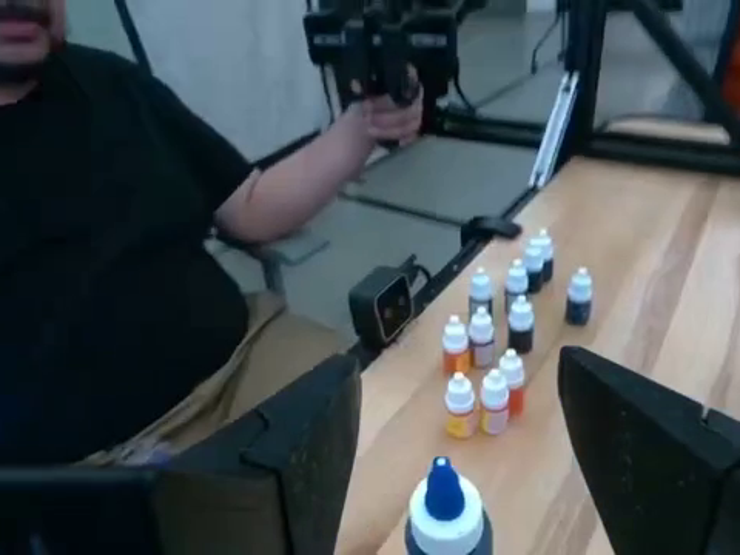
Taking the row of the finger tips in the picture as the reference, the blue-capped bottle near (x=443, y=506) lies below it.
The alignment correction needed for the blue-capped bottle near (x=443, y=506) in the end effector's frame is 0 in to the left and 3 in down.
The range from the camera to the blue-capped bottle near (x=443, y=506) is 7 in.
